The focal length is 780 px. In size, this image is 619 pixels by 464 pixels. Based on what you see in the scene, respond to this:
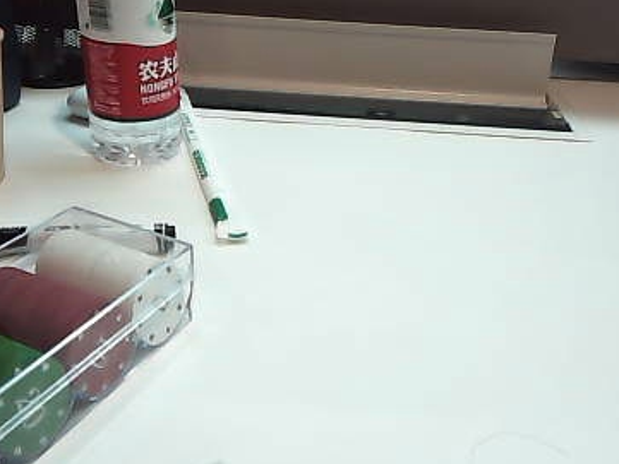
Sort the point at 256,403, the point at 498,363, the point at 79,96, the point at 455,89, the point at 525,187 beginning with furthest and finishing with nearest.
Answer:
the point at 455,89 > the point at 79,96 > the point at 525,187 > the point at 498,363 > the point at 256,403

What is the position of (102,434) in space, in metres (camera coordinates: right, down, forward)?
(-0.085, 0.082, 0.319)

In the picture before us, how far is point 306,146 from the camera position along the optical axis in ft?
1.913

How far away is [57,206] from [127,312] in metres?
0.172

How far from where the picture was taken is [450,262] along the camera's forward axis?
0.447m

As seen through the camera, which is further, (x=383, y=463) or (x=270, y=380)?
(x=270, y=380)

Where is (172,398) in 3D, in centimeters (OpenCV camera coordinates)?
(-6.0, 7.2, 33.9)

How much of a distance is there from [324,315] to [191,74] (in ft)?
1.251

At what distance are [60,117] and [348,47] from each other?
0.258 meters

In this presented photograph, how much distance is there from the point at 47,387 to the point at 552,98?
1.770 feet

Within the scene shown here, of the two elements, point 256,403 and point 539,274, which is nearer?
point 256,403

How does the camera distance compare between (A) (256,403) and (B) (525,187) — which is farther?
(B) (525,187)

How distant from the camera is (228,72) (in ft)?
2.322

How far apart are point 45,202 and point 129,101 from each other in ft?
0.278

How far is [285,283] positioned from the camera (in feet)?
1.380

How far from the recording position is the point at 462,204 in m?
0.510

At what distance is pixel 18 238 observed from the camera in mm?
376

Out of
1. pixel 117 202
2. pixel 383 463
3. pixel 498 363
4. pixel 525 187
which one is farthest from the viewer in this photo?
pixel 525 187

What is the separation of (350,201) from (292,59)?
0.791 ft

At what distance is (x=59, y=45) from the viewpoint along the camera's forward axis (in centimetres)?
66.9

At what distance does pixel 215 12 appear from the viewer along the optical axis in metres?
0.703

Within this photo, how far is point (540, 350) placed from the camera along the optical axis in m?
0.382

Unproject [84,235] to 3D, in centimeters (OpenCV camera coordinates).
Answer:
(-10.9, 0.2, 37.5)
